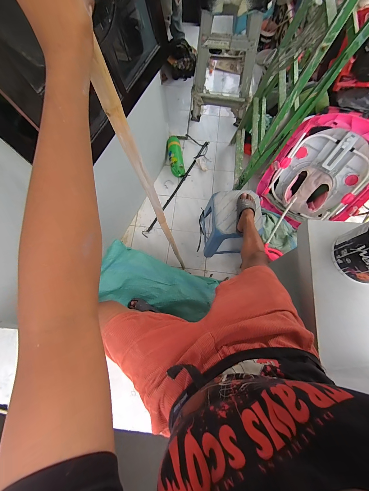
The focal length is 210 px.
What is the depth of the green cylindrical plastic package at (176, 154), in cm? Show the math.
Endpoints: (172, 136), (179, 177)
Real size ≈ 37.2 cm
Apparent size = √((179 − 172)² + (177 − 136)²) = 42 px
Depth = focal length × real size ÷ apparent size = 210 × 37.2 ÷ 42 = 186.0 cm
